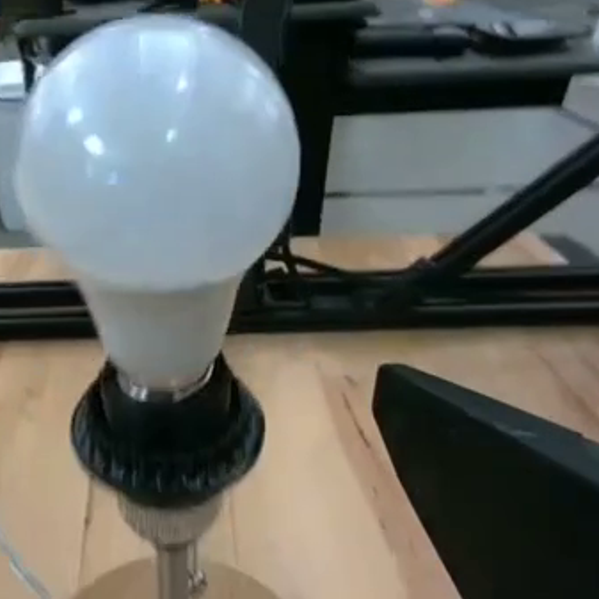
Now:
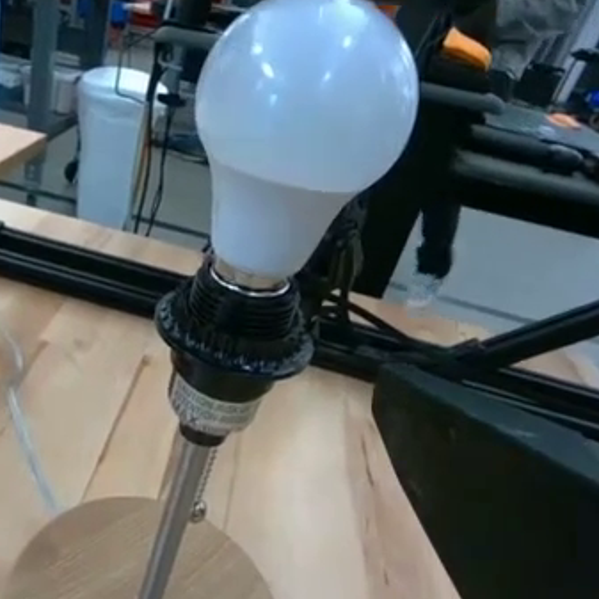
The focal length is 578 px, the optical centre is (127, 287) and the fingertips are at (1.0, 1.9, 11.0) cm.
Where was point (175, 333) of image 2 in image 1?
[97, 464]
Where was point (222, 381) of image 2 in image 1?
[170, 500]
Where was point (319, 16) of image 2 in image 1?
[140, 55]
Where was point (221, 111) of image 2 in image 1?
[56, 202]
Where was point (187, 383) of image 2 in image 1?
[135, 503]
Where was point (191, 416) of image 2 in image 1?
[154, 535]
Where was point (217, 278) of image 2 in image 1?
[128, 391]
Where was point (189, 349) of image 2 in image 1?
[119, 482]
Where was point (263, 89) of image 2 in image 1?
[96, 173]
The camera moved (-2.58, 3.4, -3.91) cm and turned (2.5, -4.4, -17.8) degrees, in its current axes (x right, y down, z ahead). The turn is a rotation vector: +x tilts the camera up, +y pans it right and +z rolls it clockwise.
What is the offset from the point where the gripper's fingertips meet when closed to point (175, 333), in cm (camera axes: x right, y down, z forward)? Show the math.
Match in image 1: (97, 464)
Lens distortion: small
Without the rotation = (97, 464) rotated by (-2.5, 4.4, 17.8) degrees = (84, 480)
Parallax in y = 480 - 333 = 147 px
Pixels from centre = 480 - 287 = 193 px
Depth = (focal length * move down - pixels from centre * move ahead) / parallax = (578 * 3.4 - 193 * (-3.91)) / 147 = (1965.2 - (-754.63)) / 147 = 2719.83 / 147 = 18.5 cm
Right of the camera = (x - centre x) * depth / focal length = (175 - 127) * 18.5 / 578 = 1.5 cm
Down from the camera = (y - centre y) * depth / focal length = (333 - 287) * 18.5 / 578 = 1.5 cm
Offset = (right, down, depth) - fingertips = (1.5, 1.5, 18.5) - (1.0, 1.9, 11.0) = (0.5, -0.4, 7.5) cm
Between the fingers? no
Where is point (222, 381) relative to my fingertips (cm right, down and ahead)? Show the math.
Match in image 1: (170, 500)
Lens distortion: small
Without the rotation = (170, 500) rotated by (-2.5, 4.4, 17.8) degrees = (143, 540)
Parallax in y = 540 - 381 = 159 px
Pixels from centre = 540 - 287 = 253 px
Depth = (focal length * move down - pixels from centre * move ahead) / parallax = (578 * 3.4 - 253 * (-3.91)) / 159 = (1965.2 - (-989.23)) / 159 = 2954.43 / 159 = 18.6 cm
Right of the camera = (x - centre x) * depth / focal length = (222 - 127) * 18.6 / 578 = 3.1 cm
Down from the camera = (y - centre y) * depth / focal length = (381 - 287) * 18.6 / 578 = 3.0 cm
Offset = (right, down, depth) - fingertips = (3.1, 3.0, 18.6) - (1.0, 1.9, 11.0) = (2.1, 1.1, 7.6) cm
Between the fingers? no
